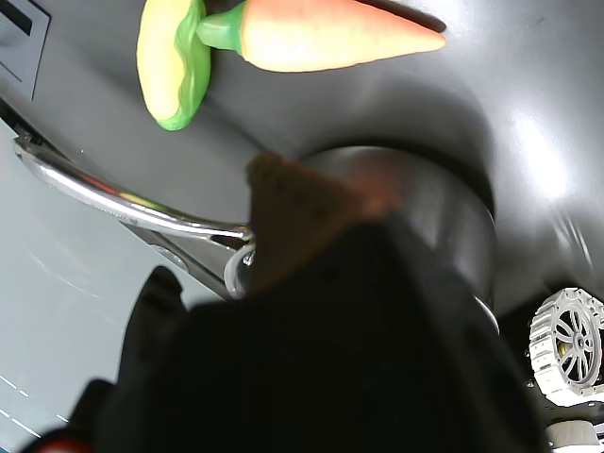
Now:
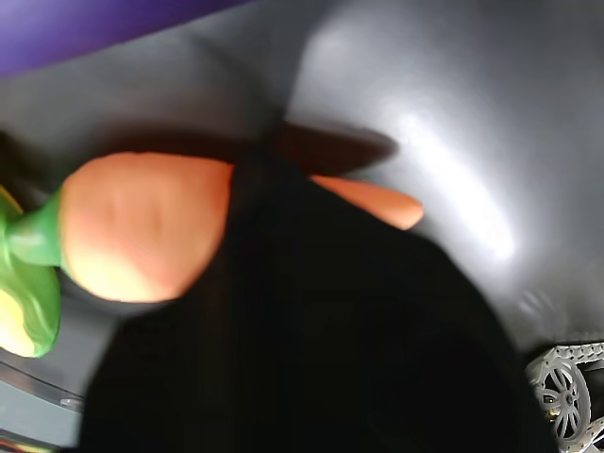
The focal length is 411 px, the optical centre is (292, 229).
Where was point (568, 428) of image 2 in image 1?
[573, 371]
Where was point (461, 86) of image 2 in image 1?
out of view
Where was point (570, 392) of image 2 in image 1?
[584, 338]
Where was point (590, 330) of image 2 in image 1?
out of view
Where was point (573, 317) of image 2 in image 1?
[595, 250]
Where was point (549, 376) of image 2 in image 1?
[568, 313]
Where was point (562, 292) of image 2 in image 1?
[580, 202]
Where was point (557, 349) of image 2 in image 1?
[579, 291]
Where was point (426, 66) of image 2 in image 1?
out of view
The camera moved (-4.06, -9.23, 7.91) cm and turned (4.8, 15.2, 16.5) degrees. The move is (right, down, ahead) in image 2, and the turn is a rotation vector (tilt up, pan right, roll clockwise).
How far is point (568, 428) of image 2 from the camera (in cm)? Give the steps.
Same point in image 1: (573, 371)
Lens distortion: too large to triangulate
Depth ≈ 25.2 cm
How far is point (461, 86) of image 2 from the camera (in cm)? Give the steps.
Same point in image 1: out of view, so can't triangulate
Depth ≈ 10.8 cm
